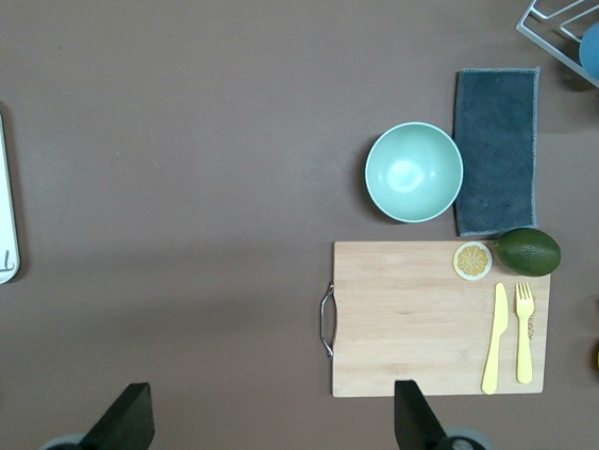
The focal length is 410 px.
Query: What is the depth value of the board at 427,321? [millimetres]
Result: 611mm
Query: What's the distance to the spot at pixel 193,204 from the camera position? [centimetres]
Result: 59.2cm
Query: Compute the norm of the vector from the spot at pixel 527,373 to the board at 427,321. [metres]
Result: 0.181m
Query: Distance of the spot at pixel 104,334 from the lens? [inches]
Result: 23.7in
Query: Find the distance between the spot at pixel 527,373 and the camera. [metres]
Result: 0.621m
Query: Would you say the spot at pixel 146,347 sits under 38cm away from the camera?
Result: Nope
